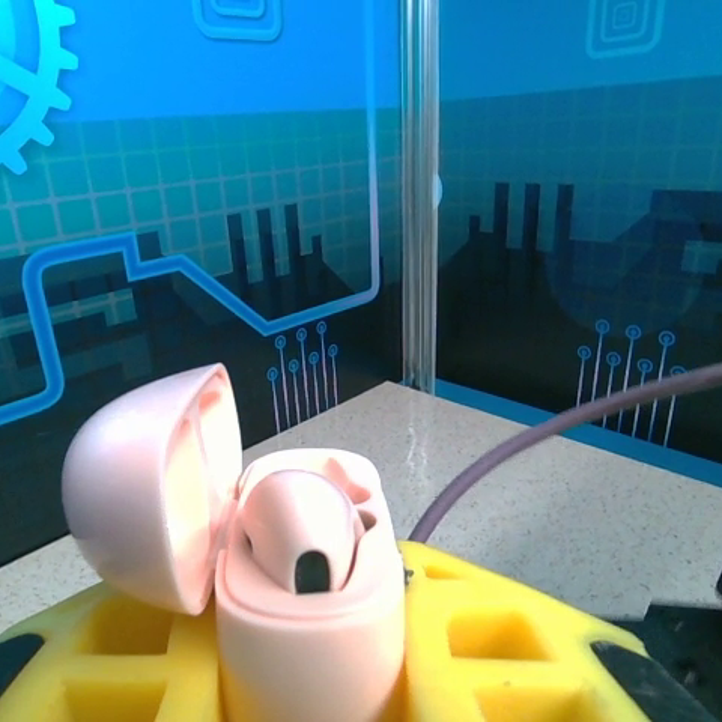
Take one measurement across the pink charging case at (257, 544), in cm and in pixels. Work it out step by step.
Physical span ~ 4.3 cm
Edges: (125, 395), (393, 696)
Apparent span = sqrt((393 - 125)**2 + (696 - 395)**2) = 403 px
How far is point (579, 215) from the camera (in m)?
0.708
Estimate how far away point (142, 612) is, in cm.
6.9
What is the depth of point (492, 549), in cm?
54.8
